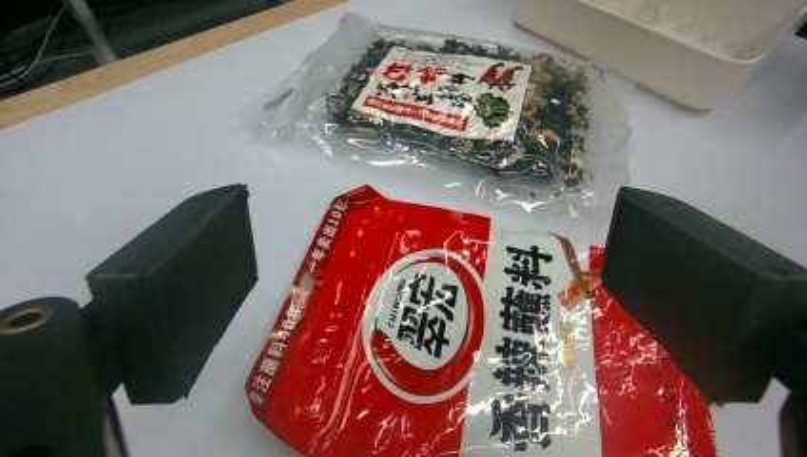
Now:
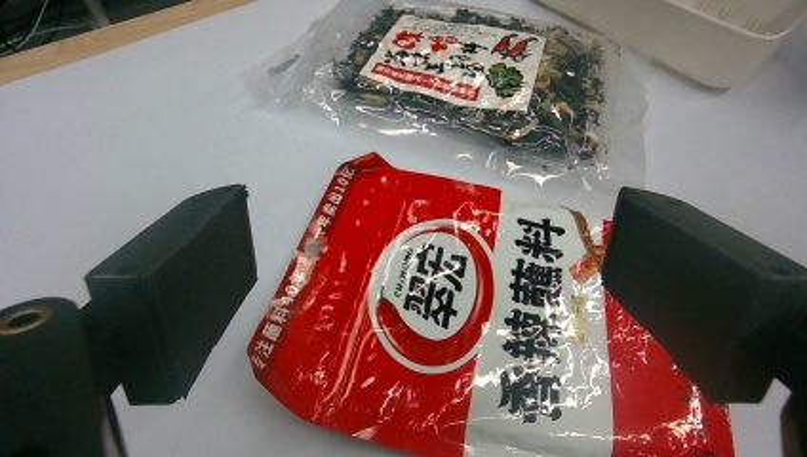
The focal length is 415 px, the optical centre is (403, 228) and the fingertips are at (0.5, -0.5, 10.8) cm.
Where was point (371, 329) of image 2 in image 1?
[365, 361]
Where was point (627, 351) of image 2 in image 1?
[614, 377]
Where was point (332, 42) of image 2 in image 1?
[325, 76]
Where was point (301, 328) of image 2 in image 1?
[298, 362]
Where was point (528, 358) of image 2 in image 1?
[518, 386]
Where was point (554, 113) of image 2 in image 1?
[541, 141]
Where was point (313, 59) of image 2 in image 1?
[306, 93]
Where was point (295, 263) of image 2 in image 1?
[292, 298]
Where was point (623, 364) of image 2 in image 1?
[610, 391]
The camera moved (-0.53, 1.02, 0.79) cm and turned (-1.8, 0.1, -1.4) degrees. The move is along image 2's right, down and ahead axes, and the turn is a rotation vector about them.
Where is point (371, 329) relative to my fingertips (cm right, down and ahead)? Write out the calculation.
Same point in image 1: (365, 361)
Lens distortion: small
Corrected for the turn = (365, 361) rotated by (1.8, -0.1, 1.4) degrees = (362, 346)
Disparity in y = 346 - 329 = 17 px
Pixels from centre = 346 - 228 = 118 px
Depth = (focal length · move down - pixels from centre · move ahead) / disparity = (415 · 1.02 - 118 · 0.79) / 17 = (423.3 - 93.22) / 17 = 330.08 / 17 = 19.4 cm
Right of the camera = (x - centre x) · depth / focal length = (371 - 403) · 19.4 / 415 = -1.5 cm
Down from the camera = (y - centre y) · depth / focal length = (329 - 228) · 19.4 / 415 = 4.7 cm
Offset = (right, down, depth) - fingertips = (-1.5, 4.7, 19.4) - (0.5, -0.5, 10.8) = (-2.0, 5.2, 8.6) cm
Between the fingers? no
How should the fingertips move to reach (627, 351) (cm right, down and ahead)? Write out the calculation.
Same point in image 1: (614, 377)
Lens distortion: small
Corrected for the turn = (614, 377) rotated by (1.8, -0.1, 1.4) degrees = (607, 367)
Disparity in x = 607 - 627 = -20 px
Pixels from centre = 607 - 403 = 204 px
Depth = (focal length · move right - pixels from centre · move ahead) / disparity = (415 · (-0.53) - 204 · 0.79) / (-20) = (-219.95 - 161.16) / (-20) = -381.11 / (-20) = 19.1 cm
Right of the camera = (x - centre x) · depth / focal length = (627 - 403) · 19.1 / 415 = 10.3 cm
Down from the camera = (y - centre y) · depth / focal length = (351 - 228) · 19.1 / 415 = 5.7 cm
Offset = (right, down, depth) - fingertips = (10.3, 5.7, 19.1) - (0.5, -0.5, 10.8) = (9.8, 6.2, 8.3) cm
Between the fingers? no
